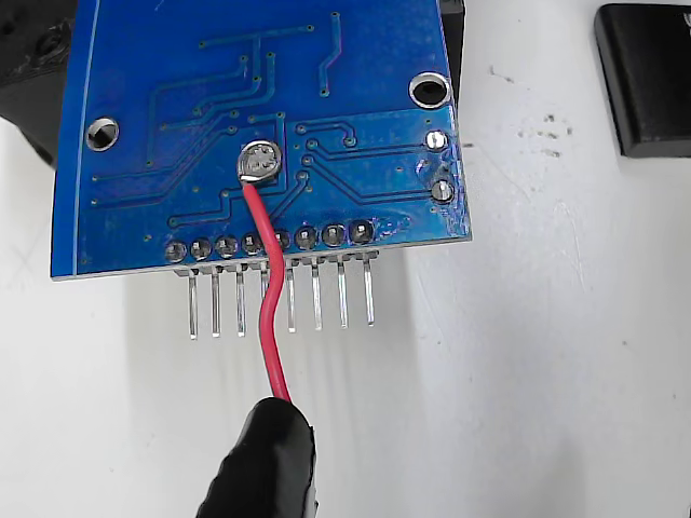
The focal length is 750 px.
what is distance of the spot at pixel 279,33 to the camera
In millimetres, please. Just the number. 153
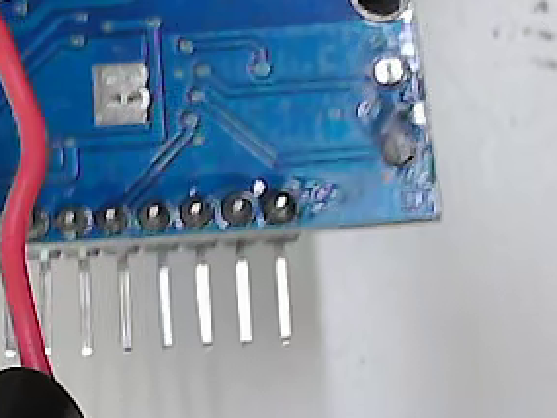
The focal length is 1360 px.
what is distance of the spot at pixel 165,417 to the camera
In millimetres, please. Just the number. 244
